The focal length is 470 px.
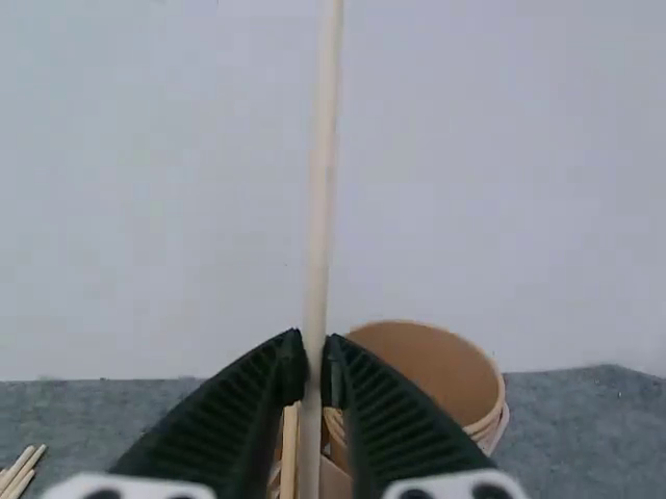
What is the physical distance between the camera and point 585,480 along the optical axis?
1.229 feet

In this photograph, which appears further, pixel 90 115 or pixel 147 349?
pixel 147 349

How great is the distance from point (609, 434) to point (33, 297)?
0.519 m

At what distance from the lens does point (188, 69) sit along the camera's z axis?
1.127 feet

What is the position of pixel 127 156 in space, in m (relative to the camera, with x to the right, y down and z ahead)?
(-0.168, -0.073, 0.365)

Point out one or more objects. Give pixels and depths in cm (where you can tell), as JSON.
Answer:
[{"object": "cup", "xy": [436, 370]}, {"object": "white wall", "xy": [500, 156], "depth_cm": 39.6}, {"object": "upright chopstick", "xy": [319, 178]}]

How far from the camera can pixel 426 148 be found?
1.265ft

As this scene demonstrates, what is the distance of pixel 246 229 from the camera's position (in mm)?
398

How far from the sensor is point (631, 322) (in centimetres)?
48.7

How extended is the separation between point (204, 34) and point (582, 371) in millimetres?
487

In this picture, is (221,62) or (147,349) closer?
(221,62)

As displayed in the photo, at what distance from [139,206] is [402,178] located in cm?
21.6

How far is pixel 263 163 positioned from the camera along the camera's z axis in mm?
376

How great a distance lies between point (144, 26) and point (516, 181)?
0.316 meters

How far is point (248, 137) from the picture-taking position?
366mm

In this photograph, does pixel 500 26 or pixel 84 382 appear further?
pixel 84 382

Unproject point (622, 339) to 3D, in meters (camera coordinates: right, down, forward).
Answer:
(0.293, 0.094, 0.496)

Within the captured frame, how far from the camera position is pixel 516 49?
0.362 metres
